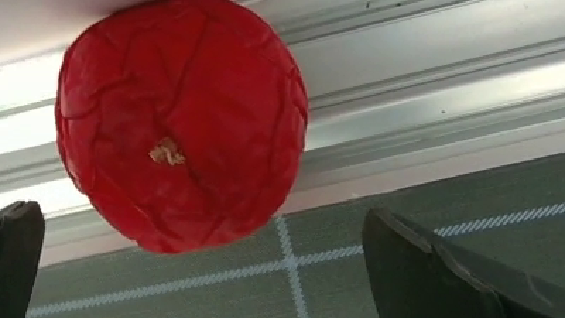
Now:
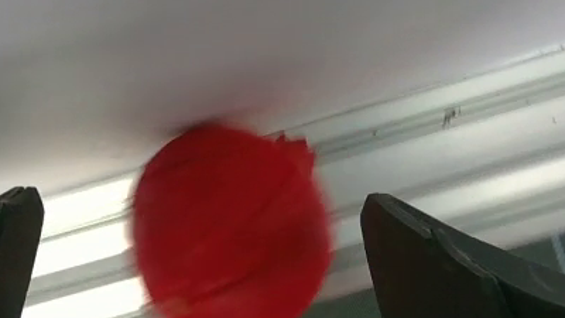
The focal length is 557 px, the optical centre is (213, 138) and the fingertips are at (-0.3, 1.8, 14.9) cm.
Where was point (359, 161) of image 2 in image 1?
[387, 34]
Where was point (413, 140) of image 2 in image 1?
[474, 2]
